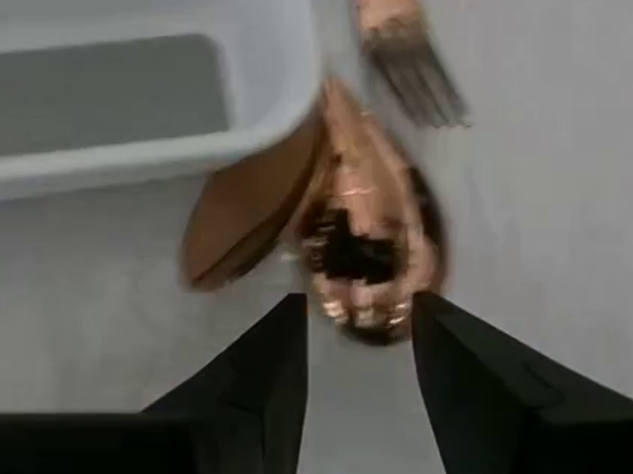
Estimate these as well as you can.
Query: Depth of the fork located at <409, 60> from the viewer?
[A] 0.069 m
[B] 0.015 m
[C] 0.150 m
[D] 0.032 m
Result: [C]
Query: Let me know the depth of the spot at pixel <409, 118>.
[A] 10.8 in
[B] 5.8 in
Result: [B]
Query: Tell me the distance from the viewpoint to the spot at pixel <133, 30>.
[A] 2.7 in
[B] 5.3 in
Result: [B]
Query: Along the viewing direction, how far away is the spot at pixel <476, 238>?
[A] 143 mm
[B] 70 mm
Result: [A]
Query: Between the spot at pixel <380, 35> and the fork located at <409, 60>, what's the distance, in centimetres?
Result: 1.2 cm
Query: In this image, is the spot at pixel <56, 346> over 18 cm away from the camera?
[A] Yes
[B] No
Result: [B]
